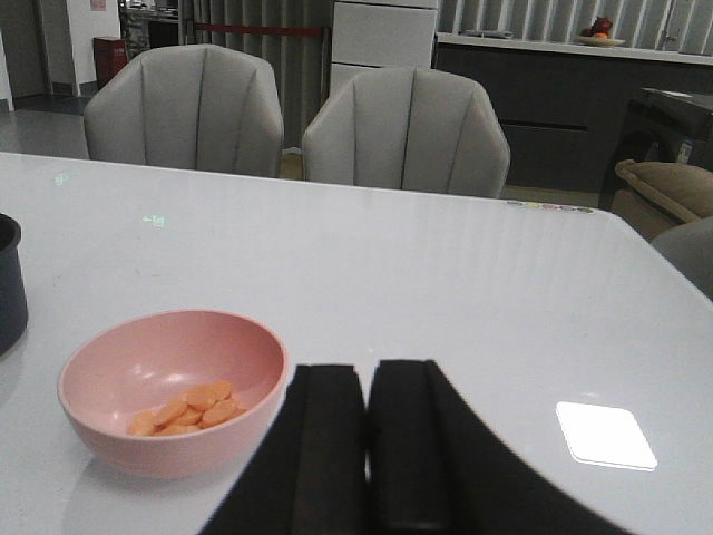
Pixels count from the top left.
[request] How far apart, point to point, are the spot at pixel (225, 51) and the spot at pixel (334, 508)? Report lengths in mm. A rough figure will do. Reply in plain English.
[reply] About 1471 mm, straight-line.
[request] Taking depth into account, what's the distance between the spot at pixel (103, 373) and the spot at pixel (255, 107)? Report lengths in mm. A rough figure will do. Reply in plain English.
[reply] It's about 1050 mm.
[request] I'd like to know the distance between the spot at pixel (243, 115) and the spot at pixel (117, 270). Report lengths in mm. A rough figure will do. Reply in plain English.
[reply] I get 842 mm.
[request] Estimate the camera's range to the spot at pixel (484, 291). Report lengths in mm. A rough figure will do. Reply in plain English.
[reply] About 596 mm.
